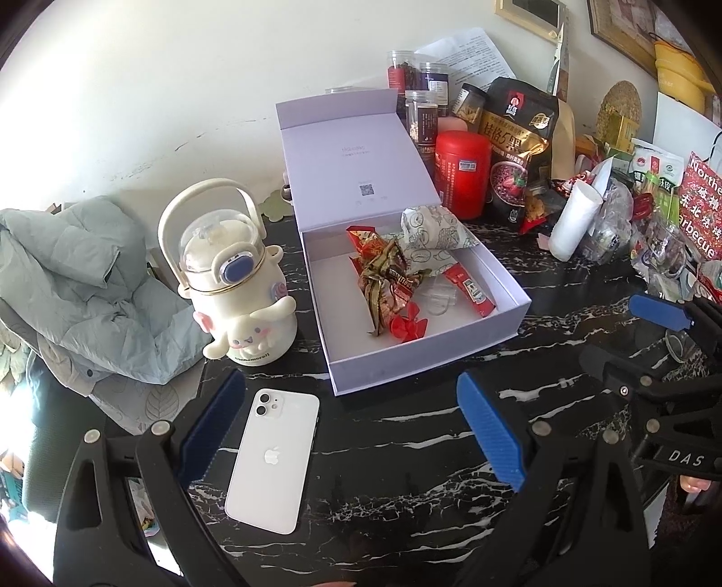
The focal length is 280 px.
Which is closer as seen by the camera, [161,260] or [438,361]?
[438,361]

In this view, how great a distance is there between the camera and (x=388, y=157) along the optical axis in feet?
1.39

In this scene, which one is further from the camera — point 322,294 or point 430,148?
point 430,148

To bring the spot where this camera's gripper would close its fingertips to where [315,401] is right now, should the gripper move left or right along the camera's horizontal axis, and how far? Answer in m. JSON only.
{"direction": "left", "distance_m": 0.037}

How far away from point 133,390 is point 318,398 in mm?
605

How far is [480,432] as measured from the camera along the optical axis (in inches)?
3.27

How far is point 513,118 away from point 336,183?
1.142 feet

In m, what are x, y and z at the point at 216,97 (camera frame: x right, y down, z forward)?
(-0.314, -0.443, 0.468)

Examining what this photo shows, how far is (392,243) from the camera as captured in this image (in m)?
0.31

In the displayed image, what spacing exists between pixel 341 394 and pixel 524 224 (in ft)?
1.39

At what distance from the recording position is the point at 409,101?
40.2 cm

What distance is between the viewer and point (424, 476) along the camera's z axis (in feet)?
0.65

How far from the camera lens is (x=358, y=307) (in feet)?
1.14

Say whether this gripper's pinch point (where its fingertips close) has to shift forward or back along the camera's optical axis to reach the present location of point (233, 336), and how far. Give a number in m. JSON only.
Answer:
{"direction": "forward", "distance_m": 0.094}

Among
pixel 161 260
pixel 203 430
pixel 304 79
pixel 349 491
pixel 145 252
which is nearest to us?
pixel 203 430

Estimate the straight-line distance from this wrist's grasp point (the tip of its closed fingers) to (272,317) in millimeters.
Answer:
122

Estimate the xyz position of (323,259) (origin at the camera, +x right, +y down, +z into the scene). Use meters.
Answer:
(-0.044, -0.046, 0.421)

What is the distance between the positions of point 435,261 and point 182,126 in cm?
65.8

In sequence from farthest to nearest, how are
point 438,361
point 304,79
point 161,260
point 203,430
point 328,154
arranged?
point 161,260
point 304,79
point 328,154
point 438,361
point 203,430

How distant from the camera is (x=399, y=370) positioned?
0.862ft

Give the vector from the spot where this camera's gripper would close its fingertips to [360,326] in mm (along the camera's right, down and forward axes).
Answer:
(10, 9, 196)

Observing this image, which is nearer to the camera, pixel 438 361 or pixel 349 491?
pixel 349 491

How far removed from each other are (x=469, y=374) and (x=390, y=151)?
425mm

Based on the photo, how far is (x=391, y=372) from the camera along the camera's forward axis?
0.859 feet

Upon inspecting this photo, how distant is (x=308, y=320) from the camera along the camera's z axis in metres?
0.34

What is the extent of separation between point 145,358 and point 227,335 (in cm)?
51.6

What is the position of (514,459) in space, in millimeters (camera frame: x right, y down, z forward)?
(46, 49, 58)
